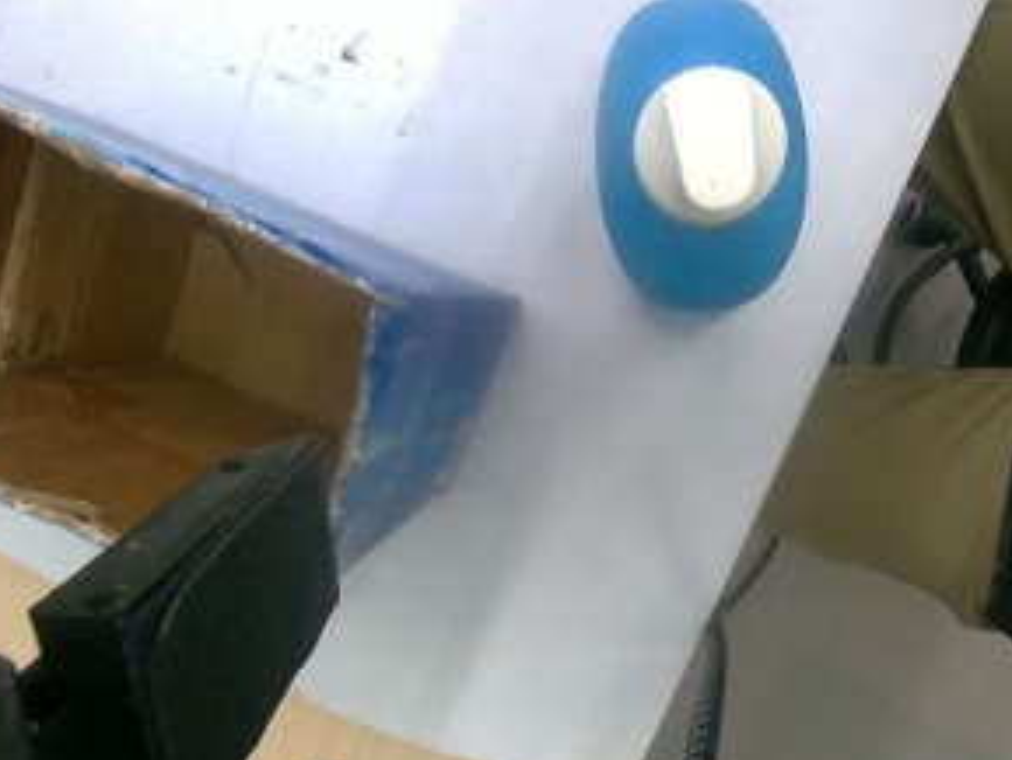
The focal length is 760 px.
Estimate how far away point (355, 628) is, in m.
0.390
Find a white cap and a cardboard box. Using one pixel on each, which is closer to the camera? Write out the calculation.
White cap: at (712, 127), depth ≈ 15.4 cm
Cardboard box: at (117, 320), depth ≈ 32.8 cm
Comparison: 15.4 < 32.8
Answer: white cap
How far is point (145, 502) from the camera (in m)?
0.233
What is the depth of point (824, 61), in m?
0.335
